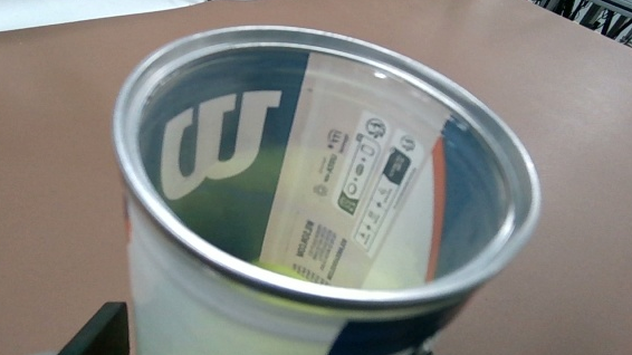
The gripper should point straight at the can seen at (326, 195). How far must it move in each in-plane direction? In cm, please. Count right and up as positive.
(+2.6, +5.2)
Estimate how far from the lens the can seen at (326, 195) is. In cm, please.
16.2
